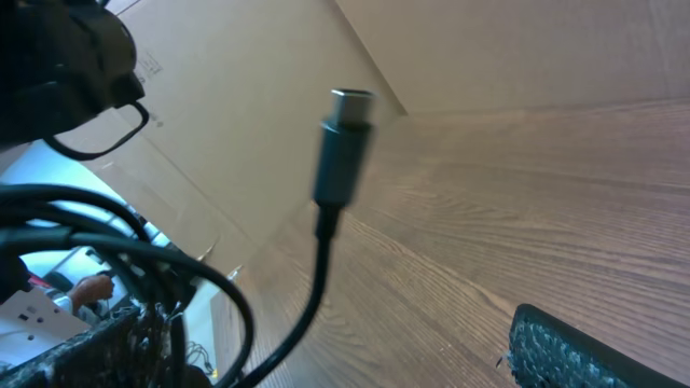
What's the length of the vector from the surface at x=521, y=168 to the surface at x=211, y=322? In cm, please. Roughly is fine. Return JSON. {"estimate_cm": 78}
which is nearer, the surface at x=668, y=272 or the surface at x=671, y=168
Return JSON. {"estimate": "surface at x=668, y=272"}
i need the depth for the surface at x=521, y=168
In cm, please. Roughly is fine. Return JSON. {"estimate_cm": 57}
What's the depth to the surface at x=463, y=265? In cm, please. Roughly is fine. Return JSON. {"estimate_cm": 50}
